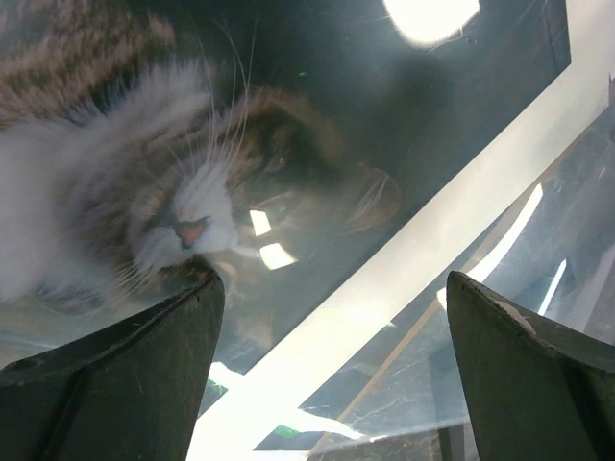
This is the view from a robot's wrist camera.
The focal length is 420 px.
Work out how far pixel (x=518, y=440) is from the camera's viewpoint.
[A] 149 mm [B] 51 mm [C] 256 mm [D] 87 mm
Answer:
[D]
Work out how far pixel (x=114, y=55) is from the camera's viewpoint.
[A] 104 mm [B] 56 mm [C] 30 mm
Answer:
[A]
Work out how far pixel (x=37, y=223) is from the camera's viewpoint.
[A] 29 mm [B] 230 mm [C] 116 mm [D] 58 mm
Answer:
[C]
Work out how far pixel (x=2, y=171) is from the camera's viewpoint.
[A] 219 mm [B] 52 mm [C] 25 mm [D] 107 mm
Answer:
[D]
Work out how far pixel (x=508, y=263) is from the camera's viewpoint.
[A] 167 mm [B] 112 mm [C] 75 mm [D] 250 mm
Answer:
[D]
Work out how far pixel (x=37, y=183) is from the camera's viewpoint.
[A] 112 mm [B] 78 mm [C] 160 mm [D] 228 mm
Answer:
[A]
